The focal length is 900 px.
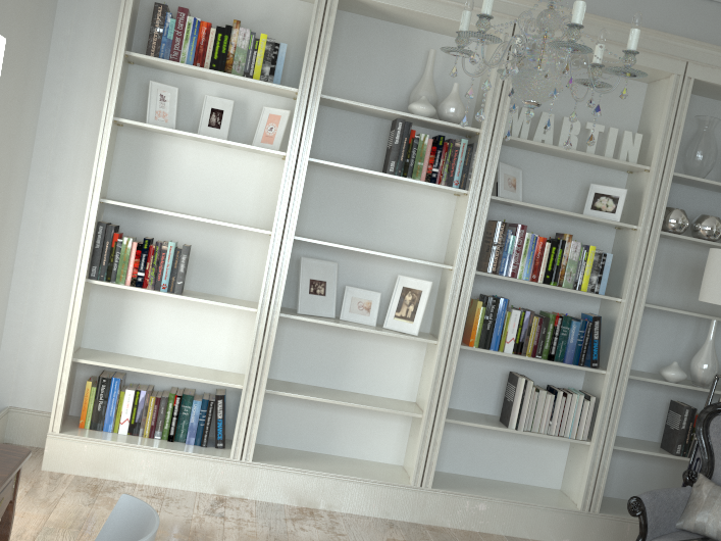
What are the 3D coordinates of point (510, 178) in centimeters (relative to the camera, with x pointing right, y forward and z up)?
(82, 493, 50)

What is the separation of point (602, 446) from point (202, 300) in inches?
91.0

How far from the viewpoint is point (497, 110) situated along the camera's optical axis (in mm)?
4749

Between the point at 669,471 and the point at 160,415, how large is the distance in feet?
9.94

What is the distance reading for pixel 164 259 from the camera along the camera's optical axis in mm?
4660

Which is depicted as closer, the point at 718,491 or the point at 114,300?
the point at 718,491

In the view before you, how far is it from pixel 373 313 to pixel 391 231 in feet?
1.59

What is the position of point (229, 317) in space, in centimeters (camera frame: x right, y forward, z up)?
(-72, 500, -26)

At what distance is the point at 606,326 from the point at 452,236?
1030mm

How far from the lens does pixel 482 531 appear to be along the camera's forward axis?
4874 millimetres

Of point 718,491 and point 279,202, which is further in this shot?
point 279,202

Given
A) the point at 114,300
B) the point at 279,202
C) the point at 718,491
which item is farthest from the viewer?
the point at 114,300

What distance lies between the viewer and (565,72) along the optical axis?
2.49 m

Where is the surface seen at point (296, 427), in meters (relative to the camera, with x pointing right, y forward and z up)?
(-0.36, 5.10, -0.88)

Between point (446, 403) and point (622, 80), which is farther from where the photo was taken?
point (622, 80)

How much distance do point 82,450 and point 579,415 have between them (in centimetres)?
265

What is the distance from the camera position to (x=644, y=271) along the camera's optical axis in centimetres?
488

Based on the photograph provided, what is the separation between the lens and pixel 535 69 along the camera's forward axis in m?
2.72

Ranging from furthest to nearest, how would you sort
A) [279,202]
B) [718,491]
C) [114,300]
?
[114,300], [279,202], [718,491]

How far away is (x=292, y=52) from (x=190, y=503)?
2424 millimetres

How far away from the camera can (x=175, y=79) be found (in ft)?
16.0

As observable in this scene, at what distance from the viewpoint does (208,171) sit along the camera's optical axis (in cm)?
493

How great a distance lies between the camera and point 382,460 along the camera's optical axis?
17.0ft
